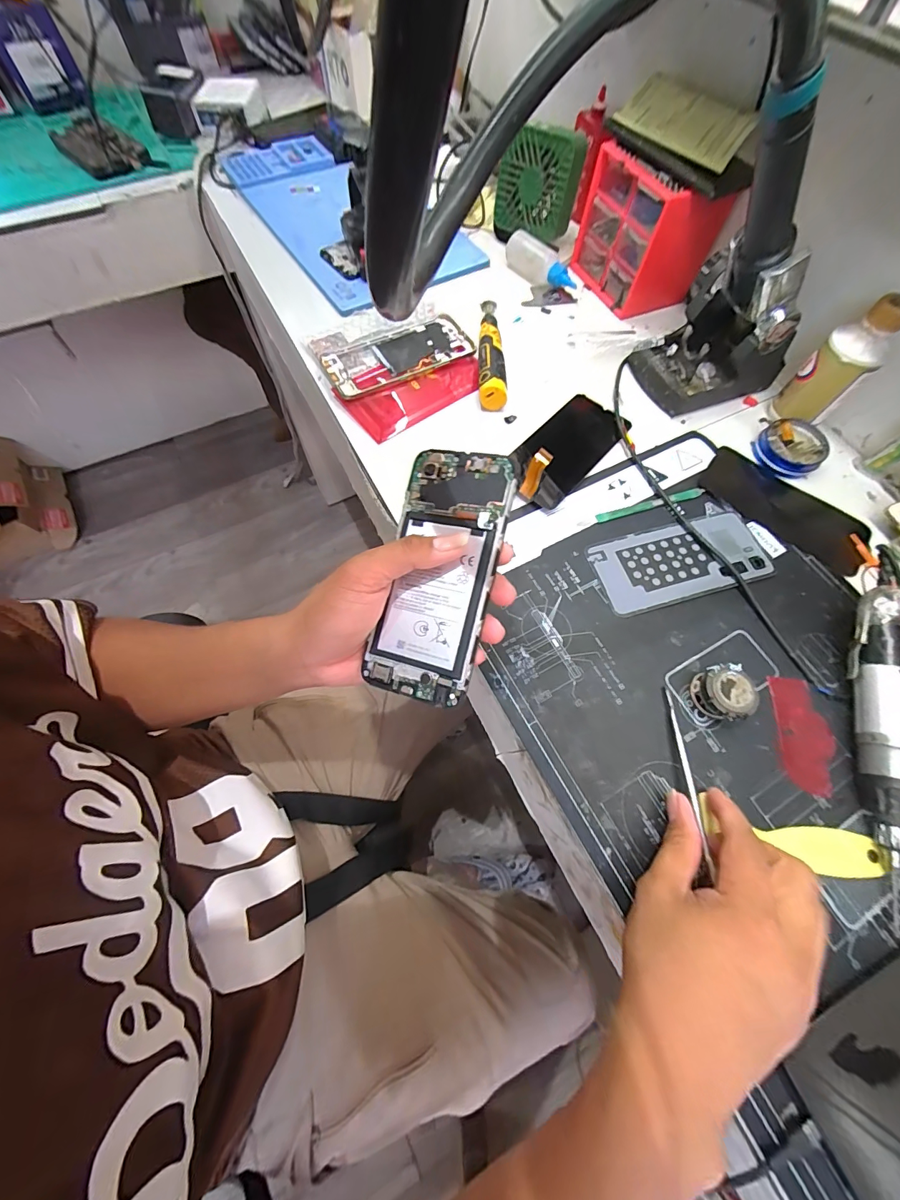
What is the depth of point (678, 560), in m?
0.373
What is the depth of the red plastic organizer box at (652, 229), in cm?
49.0
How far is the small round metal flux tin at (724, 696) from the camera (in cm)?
31.5
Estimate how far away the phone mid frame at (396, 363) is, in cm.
46.2
